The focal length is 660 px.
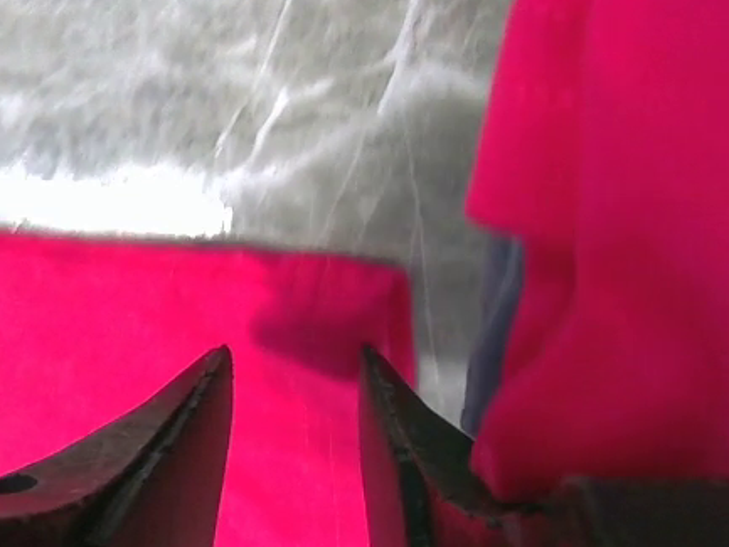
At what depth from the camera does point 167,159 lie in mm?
144

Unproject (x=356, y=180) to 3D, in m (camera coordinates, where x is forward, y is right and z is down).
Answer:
(0.143, -0.002, -0.020)

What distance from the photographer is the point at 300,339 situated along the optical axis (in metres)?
0.161

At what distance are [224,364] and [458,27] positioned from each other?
8.3cm

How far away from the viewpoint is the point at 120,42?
0.134m

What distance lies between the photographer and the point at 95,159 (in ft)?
0.476

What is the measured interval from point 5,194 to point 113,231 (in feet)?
0.089

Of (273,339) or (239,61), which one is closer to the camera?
(239,61)

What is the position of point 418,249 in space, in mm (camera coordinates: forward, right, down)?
(149, 12, -5)

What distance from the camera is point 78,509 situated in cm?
6.1

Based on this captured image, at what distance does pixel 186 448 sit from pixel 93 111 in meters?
0.080

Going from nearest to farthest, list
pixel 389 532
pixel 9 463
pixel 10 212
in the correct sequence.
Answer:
pixel 389 532, pixel 10 212, pixel 9 463

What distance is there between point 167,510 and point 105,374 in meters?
0.092

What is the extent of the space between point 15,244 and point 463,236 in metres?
0.107

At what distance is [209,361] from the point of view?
0.445 feet

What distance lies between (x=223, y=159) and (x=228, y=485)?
0.310ft

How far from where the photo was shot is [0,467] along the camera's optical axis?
0.189m

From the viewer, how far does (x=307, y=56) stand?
13.2 cm

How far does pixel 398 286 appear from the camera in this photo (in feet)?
0.502

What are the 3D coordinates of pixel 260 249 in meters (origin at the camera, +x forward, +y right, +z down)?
(0.152, -0.024, -0.005)

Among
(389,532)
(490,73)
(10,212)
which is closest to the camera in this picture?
(389,532)

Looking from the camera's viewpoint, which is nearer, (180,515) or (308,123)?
(180,515)
